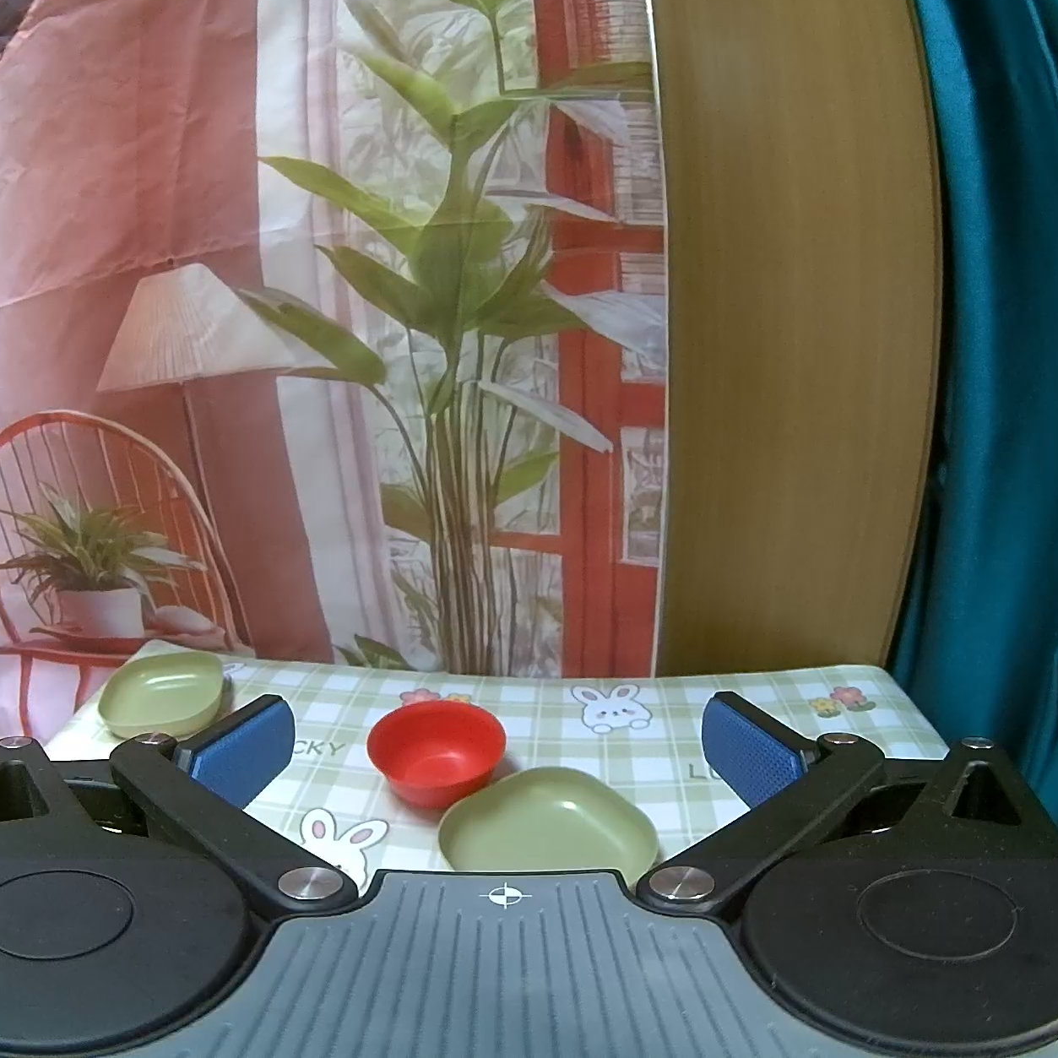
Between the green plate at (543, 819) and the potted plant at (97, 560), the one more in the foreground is the green plate.
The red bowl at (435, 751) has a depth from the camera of 55.1cm.
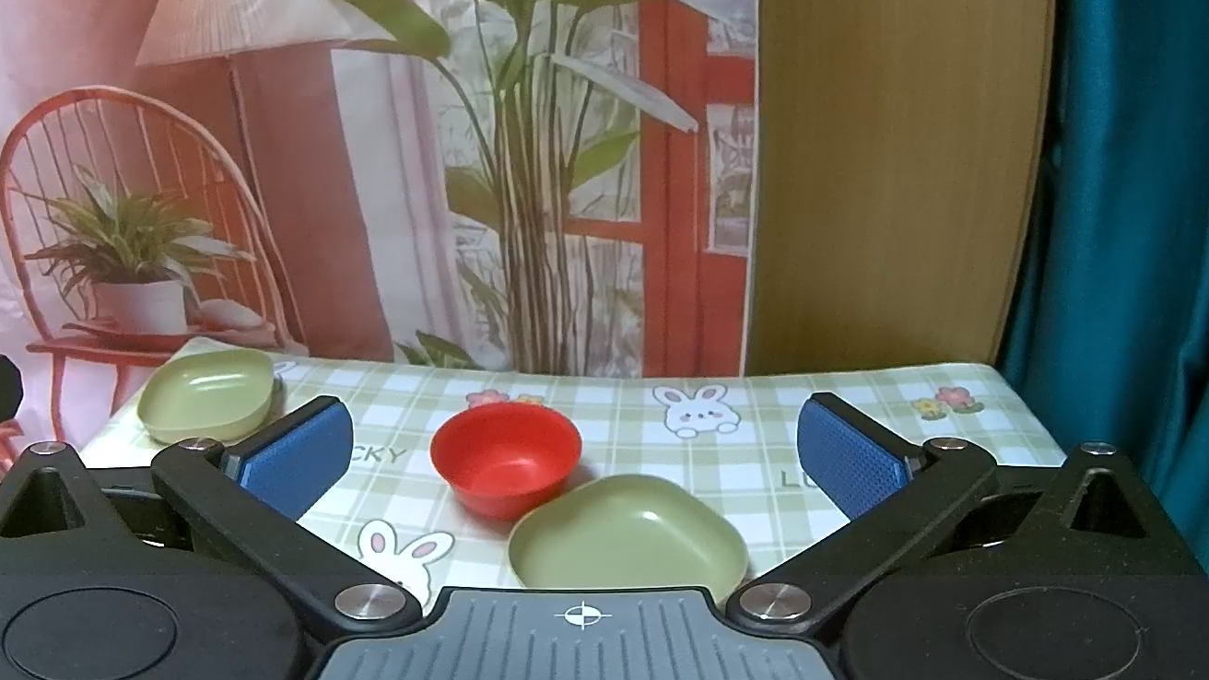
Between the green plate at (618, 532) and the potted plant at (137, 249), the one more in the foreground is the green plate.
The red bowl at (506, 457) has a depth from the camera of 55.1cm.
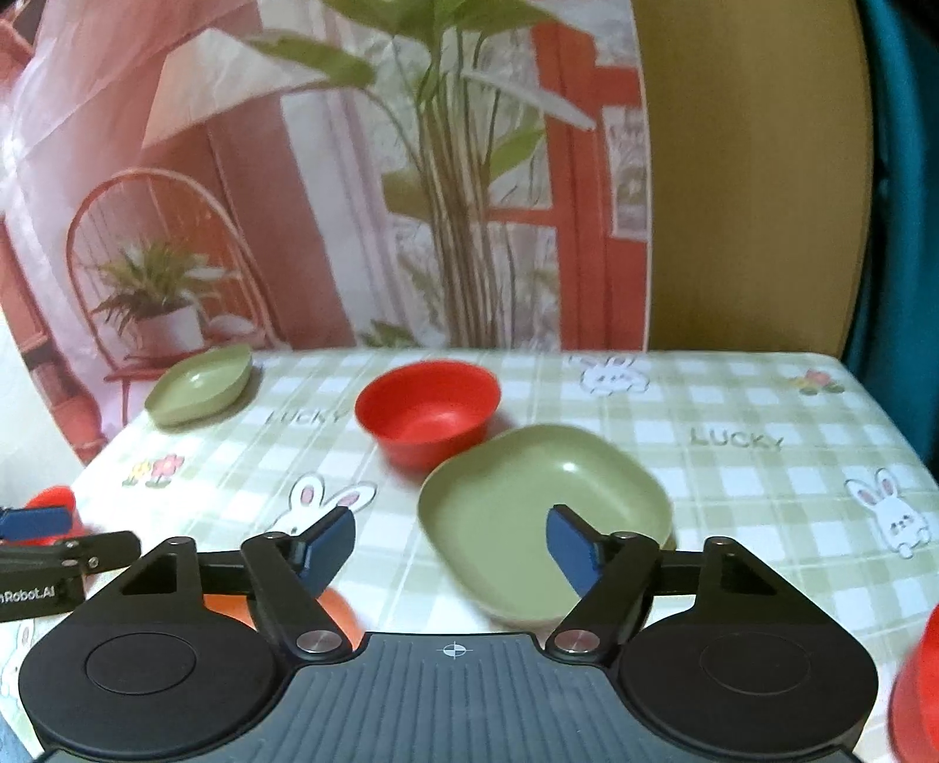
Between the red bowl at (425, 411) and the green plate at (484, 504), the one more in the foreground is the green plate.
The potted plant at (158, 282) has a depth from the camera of 55.3cm.
